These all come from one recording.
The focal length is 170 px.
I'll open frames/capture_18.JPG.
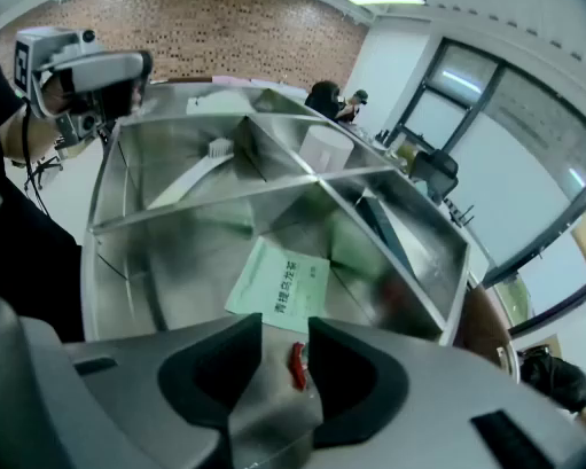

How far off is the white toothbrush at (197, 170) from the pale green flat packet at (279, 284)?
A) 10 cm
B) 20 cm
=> B) 20 cm
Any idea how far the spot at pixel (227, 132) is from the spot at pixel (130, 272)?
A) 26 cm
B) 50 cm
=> A) 26 cm
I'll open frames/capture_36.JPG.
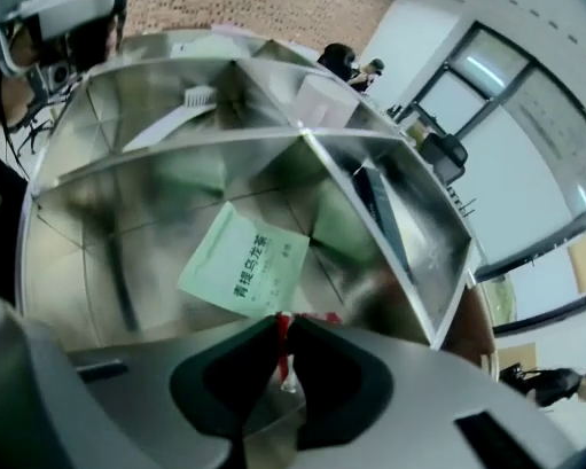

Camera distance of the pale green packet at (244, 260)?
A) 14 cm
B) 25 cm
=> A) 14 cm
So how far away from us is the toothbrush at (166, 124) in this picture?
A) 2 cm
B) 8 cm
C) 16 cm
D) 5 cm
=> C) 16 cm
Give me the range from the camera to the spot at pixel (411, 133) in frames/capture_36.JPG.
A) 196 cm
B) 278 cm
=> A) 196 cm
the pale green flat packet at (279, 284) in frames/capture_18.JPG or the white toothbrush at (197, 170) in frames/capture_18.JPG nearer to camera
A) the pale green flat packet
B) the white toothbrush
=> A) the pale green flat packet
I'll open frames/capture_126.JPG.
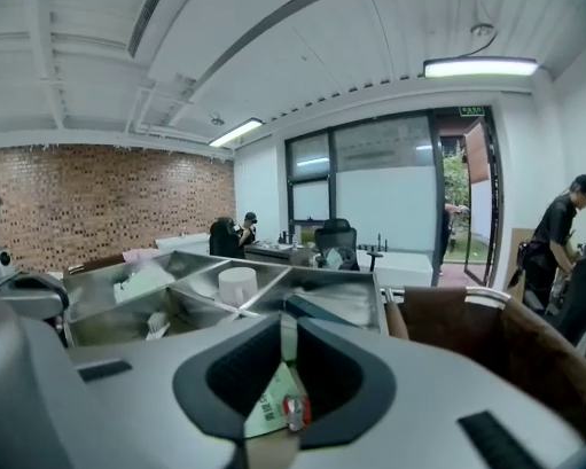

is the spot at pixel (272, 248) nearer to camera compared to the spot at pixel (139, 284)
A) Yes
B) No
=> B) No
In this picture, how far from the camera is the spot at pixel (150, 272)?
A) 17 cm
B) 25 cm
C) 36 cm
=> C) 36 cm
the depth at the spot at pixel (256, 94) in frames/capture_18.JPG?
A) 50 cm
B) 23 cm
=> A) 50 cm
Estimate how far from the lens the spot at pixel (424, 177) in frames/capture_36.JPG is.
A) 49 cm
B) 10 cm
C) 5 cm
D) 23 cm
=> D) 23 cm
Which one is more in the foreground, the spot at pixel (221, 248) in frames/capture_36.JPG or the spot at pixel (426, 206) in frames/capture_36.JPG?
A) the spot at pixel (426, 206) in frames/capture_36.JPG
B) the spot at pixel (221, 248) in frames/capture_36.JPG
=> B) the spot at pixel (221, 248) in frames/capture_36.JPG
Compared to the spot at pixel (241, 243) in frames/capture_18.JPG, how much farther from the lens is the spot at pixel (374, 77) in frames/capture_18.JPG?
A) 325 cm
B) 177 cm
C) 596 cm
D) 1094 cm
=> B) 177 cm
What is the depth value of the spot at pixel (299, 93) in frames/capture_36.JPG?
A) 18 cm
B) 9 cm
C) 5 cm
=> A) 18 cm
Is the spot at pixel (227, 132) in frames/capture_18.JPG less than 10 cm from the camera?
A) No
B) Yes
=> A) No
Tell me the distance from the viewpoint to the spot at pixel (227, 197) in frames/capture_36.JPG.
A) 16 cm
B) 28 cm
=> A) 16 cm
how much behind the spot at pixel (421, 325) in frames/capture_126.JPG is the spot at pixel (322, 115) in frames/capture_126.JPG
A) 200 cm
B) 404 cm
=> A) 200 cm
